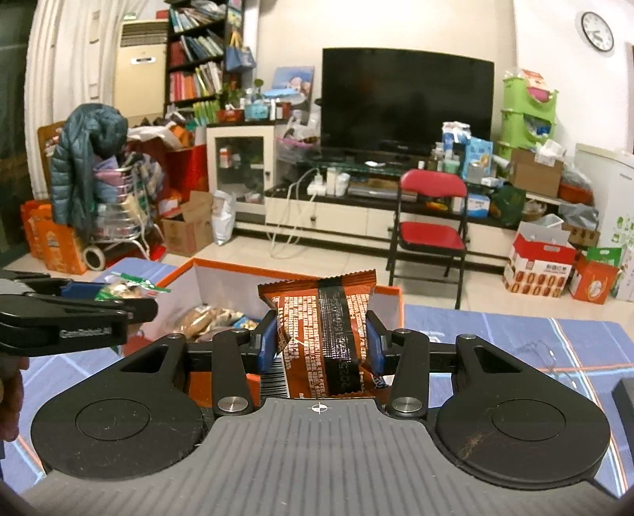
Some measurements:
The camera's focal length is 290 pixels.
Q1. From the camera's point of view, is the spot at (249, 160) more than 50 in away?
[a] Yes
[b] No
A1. a

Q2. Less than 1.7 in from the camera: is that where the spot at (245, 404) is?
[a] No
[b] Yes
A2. a

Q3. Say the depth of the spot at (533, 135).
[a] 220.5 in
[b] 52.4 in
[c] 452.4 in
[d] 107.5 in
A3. b

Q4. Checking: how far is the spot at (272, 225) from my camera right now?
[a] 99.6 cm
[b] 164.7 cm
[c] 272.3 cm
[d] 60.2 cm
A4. b

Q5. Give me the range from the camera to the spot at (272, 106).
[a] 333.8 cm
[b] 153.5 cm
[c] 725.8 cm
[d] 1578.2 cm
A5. b

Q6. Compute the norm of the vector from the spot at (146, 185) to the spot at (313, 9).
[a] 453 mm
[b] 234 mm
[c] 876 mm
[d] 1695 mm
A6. d

